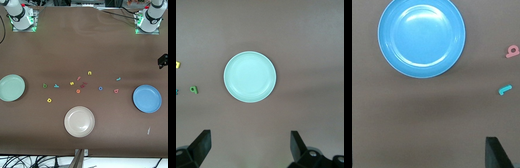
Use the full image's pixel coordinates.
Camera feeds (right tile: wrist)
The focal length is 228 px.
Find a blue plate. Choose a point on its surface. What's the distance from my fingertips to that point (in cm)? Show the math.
Where the fingertips would meet: pixel (419, 142), depth ≈ 16.4 cm
Blue plate: pixel (422, 33), depth ≈ 53.0 cm
Ahead = object depth - fingertip depth = 53.0 - 16.4 = 36.6 cm
Right of the fingertips ≈ -1.5 cm
Down from the fingertips ≈ -11.5 cm
Straight-line distance = √(ahead² + right² + down²) = √(36.6² + (-1.5)² + (-11.5)²) = 38.4 cm
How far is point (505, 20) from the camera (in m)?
0.523
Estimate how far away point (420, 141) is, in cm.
57.5
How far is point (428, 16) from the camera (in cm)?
52.3
